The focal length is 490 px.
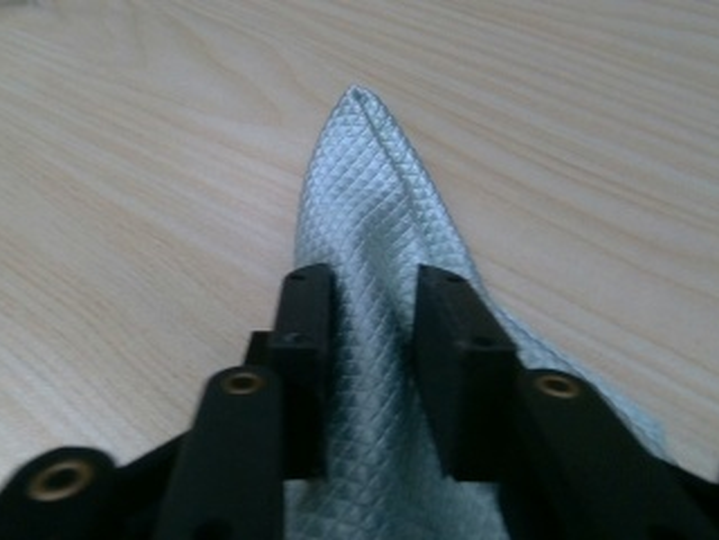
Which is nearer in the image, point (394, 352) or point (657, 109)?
point (394, 352)

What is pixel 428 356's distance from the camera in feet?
0.279

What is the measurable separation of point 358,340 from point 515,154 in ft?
0.297

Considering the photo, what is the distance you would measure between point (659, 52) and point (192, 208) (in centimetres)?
16.5

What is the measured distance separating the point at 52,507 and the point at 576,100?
171mm

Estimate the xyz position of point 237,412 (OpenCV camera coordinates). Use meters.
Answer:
(-0.015, 0.018, 0.060)

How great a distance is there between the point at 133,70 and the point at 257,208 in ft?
0.250

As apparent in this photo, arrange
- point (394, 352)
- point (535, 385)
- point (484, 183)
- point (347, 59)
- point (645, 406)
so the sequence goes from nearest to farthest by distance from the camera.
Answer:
point (535, 385)
point (394, 352)
point (645, 406)
point (484, 183)
point (347, 59)

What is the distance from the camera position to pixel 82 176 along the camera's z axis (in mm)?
139

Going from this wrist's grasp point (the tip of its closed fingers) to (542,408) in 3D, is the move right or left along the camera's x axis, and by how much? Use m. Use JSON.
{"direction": "right", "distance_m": 0.023}

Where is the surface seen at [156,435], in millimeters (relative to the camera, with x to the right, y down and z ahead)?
(-45, 36, 104)

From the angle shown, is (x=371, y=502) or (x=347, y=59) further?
(x=347, y=59)

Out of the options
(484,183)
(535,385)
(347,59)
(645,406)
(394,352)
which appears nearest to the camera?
(535,385)

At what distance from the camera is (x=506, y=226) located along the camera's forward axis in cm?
13.6

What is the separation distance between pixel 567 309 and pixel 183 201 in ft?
0.348

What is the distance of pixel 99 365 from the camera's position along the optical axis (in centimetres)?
11.1

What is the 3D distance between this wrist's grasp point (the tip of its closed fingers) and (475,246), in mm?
38

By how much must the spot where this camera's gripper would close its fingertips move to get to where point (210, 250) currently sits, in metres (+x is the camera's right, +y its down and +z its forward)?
(-0.040, -0.012, 0.015)

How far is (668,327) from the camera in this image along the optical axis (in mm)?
123

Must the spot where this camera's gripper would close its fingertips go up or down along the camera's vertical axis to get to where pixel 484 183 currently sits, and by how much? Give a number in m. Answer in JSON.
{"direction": "up", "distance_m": 0.031}

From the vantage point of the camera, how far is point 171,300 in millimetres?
120

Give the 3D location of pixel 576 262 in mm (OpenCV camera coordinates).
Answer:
(56, -2, 131)

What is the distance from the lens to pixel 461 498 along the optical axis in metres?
0.082

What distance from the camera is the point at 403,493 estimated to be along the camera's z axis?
0.081 meters

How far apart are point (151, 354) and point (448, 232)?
7.4 cm

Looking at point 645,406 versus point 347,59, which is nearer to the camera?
point 645,406

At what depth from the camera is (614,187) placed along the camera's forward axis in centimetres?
14.4
